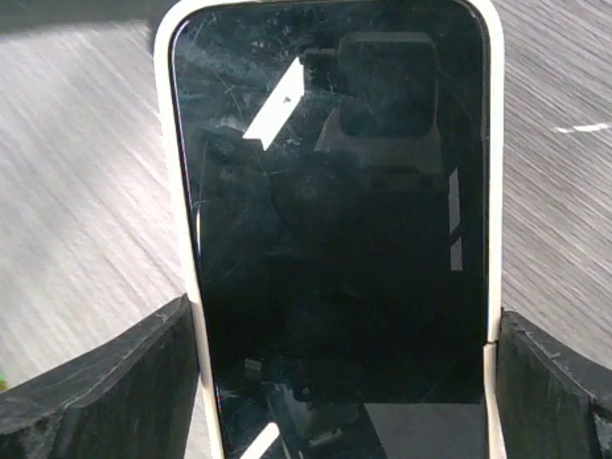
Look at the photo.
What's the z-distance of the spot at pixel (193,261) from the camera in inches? The spot at pixel (193,261) sits about 5.4 in away.
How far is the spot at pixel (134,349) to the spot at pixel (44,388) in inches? The distance is about 0.8 in.
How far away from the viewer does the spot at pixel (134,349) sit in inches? The spot at pixel (134,349) sits about 4.3 in away.
